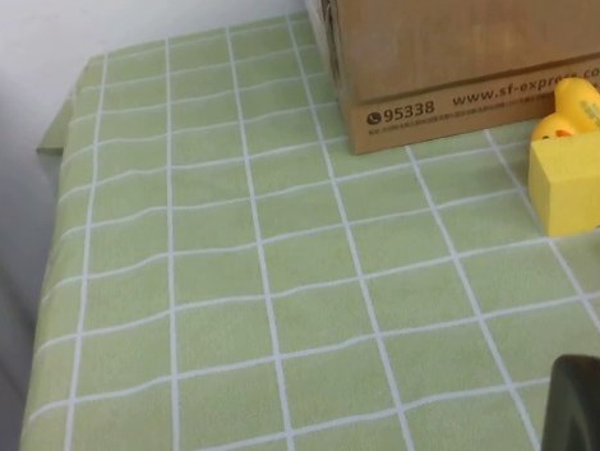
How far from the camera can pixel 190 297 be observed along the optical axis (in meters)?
0.408

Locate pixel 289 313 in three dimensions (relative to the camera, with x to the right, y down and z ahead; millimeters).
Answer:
(-6, 45, 392)

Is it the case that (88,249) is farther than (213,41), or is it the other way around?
(213,41)

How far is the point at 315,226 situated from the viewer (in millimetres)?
438

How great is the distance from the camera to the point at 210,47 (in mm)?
611

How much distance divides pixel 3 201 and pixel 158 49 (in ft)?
0.746

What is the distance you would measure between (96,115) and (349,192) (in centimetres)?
21.1

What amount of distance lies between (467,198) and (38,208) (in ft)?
1.488

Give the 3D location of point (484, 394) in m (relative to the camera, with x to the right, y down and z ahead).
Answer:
(0.081, 0.074, 0.342)

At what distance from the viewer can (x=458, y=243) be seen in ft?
1.354

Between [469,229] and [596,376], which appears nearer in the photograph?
[596,376]

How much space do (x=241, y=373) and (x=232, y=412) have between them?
0.021 metres

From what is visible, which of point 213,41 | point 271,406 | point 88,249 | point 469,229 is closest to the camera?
point 271,406

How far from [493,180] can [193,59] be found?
0.884 ft

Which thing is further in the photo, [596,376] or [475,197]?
[475,197]

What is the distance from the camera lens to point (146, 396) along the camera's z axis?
0.366 meters

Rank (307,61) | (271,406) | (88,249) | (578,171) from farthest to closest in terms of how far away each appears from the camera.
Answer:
1. (307,61)
2. (88,249)
3. (578,171)
4. (271,406)

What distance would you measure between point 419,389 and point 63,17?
43.5 cm

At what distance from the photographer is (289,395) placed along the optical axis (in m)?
0.355

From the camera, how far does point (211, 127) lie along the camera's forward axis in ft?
1.727

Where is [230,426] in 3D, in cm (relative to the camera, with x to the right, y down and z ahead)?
(-3.1, 9.0, 34.8)

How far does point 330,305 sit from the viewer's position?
392mm

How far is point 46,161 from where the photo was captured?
27.66 inches
